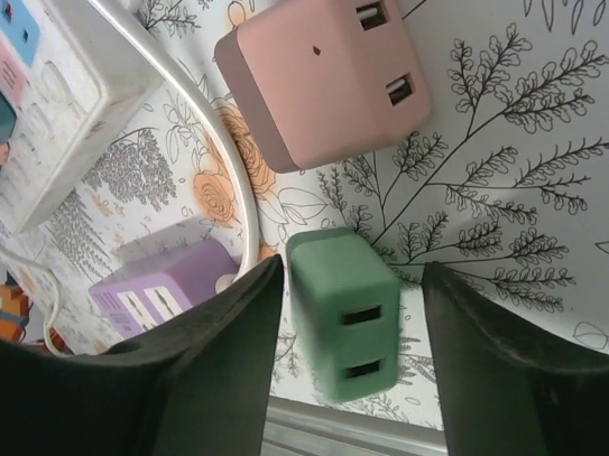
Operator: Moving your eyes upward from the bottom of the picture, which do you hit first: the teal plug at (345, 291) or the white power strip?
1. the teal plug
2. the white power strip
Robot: 1.
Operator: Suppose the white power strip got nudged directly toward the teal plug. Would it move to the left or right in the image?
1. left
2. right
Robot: 2.
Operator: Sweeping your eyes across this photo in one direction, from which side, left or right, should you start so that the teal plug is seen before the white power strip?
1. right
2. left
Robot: 1.
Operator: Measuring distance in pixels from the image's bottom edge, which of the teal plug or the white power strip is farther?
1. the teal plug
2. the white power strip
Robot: 2.
